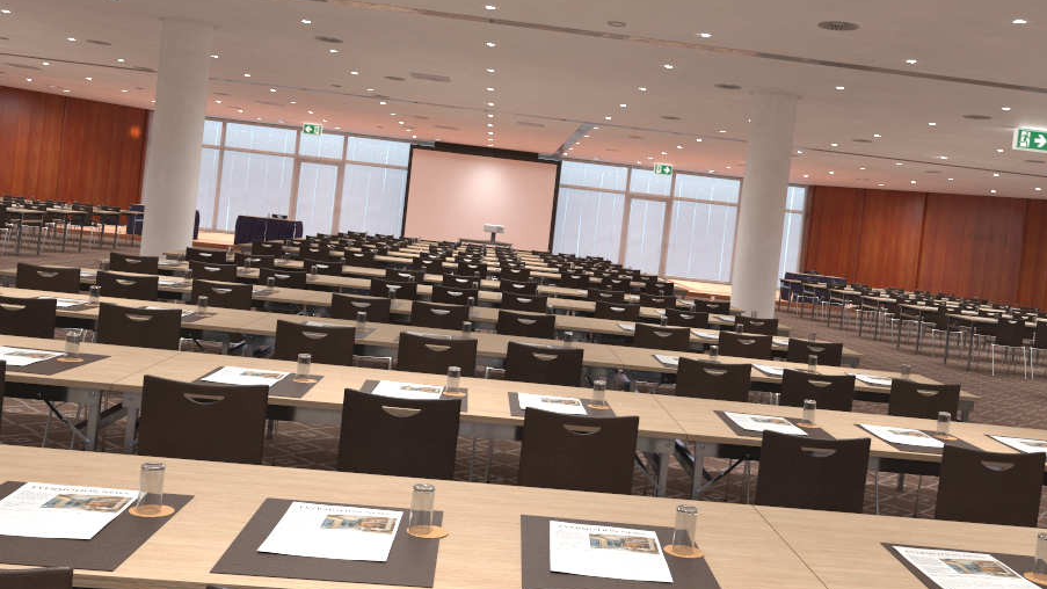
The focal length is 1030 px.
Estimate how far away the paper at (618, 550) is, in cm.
255.4
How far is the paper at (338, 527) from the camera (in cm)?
248.2
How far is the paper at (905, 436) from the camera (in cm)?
469.4
